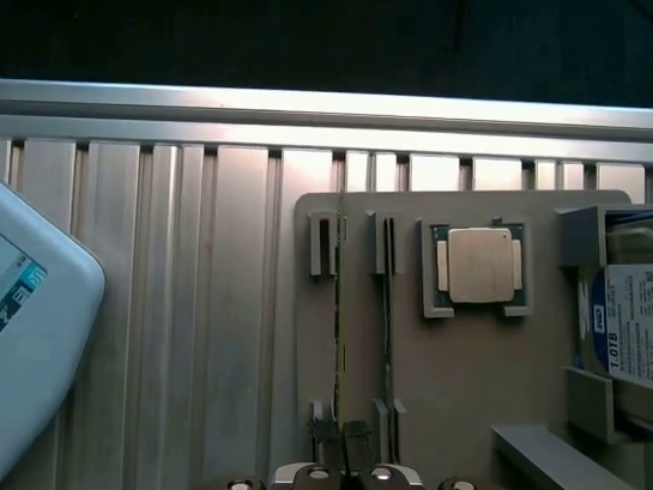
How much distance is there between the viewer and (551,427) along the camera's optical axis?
283 millimetres

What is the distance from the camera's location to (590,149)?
0.302 m

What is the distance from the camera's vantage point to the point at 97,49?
113.2 cm

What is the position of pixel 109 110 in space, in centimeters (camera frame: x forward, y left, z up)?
(29.2, 13.6, 8.4)

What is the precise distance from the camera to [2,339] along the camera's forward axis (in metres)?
0.243

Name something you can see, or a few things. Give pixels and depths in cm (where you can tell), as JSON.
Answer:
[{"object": "ram", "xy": [339, 319]}, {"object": "processor chip", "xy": [481, 264], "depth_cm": 27.2}, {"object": "ribbed aluminium table", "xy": [176, 319], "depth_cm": 28.5}]

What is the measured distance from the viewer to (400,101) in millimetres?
299

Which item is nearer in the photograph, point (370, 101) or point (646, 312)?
point (646, 312)

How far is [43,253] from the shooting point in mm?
244

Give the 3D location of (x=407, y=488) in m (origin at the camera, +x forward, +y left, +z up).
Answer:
(0.100, -0.017, -0.052)

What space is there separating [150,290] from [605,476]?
0.846 ft

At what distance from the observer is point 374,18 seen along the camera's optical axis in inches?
46.61

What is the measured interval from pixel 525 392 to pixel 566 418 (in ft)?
0.098

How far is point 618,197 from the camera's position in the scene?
294 mm

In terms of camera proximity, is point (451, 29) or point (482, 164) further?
point (451, 29)

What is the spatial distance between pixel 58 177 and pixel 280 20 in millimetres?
1022

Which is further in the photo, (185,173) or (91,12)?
(91,12)

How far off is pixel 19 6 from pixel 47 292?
1233 millimetres
